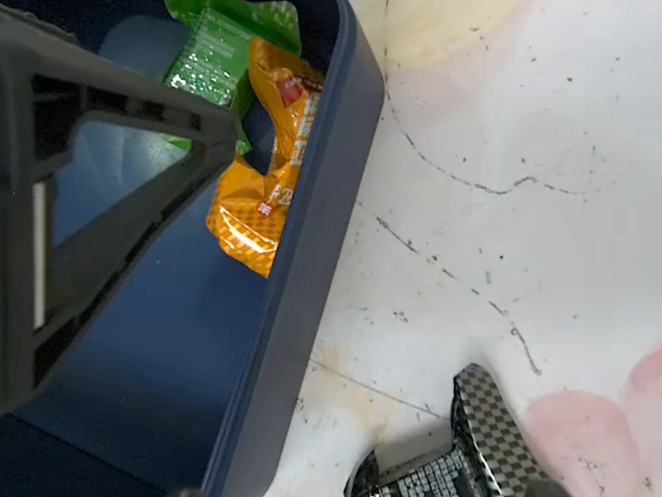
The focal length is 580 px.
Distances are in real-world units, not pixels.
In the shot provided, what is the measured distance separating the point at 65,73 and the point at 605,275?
186 millimetres

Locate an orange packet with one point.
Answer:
(267, 167)

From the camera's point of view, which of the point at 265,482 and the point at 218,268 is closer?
the point at 265,482

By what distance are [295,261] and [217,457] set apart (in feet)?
0.194

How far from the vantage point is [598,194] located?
212mm

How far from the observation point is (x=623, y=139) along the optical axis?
0.211 metres

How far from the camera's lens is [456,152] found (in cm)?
22.8

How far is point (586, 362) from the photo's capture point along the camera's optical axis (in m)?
0.207

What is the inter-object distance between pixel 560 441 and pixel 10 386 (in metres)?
0.174

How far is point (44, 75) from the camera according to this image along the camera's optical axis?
0.322 ft

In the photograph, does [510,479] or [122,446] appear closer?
[510,479]

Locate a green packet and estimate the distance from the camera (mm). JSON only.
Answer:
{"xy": [220, 41], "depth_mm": 237}

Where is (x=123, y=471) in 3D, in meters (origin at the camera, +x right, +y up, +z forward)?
(-0.083, -0.082, 0.246)

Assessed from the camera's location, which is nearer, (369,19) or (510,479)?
(510,479)

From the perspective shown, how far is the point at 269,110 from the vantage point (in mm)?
230

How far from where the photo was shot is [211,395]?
0.241 metres

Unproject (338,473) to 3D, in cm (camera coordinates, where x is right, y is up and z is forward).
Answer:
(0.4, -7.8, 22.6)

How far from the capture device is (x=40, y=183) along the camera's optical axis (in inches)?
3.95
